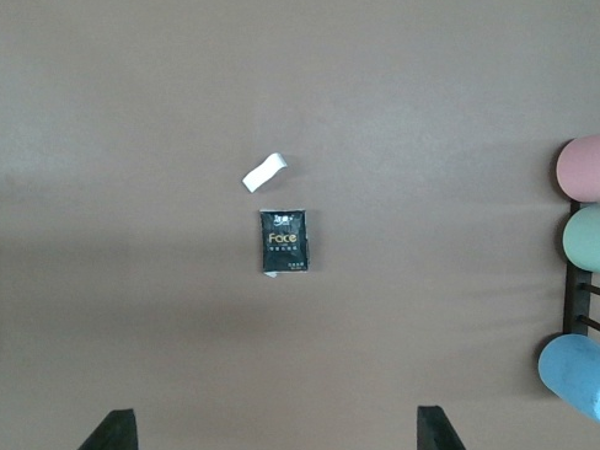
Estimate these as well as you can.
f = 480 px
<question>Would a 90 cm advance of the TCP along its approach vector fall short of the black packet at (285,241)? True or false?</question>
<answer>False</answer>
